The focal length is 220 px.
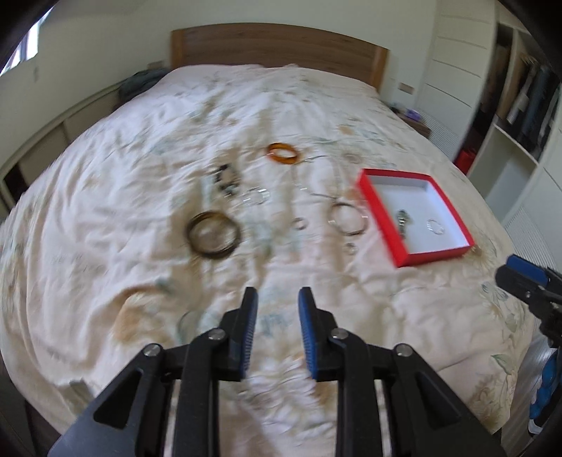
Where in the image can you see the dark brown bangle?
(213, 235)

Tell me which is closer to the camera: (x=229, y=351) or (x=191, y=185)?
(x=229, y=351)

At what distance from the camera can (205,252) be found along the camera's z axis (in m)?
0.277

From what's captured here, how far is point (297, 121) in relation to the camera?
600 millimetres

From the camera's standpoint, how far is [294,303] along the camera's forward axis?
0.240 meters

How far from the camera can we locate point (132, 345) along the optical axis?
0.152 metres

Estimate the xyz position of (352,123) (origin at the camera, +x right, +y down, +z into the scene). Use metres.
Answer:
(0.270, -0.415, 0.677)

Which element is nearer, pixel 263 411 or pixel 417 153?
pixel 263 411

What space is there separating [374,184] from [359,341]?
16.42 inches

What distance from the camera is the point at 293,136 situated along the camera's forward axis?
1.704 ft

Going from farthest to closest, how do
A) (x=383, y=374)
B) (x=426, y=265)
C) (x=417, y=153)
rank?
(x=417, y=153), (x=426, y=265), (x=383, y=374)

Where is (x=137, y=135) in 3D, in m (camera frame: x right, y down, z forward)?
(-0.419, -0.300, 0.488)

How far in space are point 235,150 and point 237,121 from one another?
20.9 cm

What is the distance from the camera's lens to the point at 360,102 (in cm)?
103.1

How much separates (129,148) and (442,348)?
754mm

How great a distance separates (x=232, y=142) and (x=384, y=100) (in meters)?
1.996

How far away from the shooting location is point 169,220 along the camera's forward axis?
0.877ft

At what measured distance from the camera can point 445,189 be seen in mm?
461
